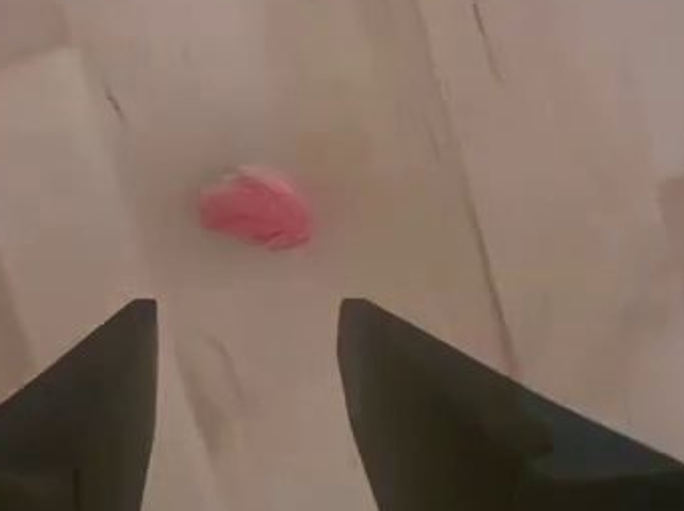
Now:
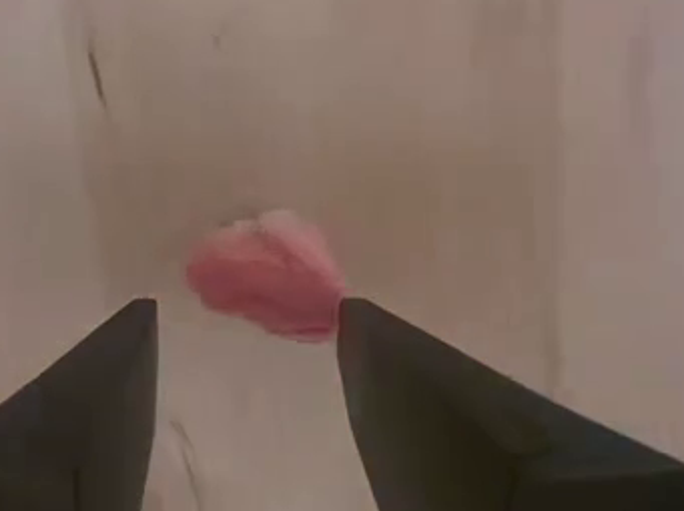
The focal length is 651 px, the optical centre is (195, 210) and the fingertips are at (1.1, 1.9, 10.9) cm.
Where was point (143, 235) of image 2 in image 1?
[159, 198]
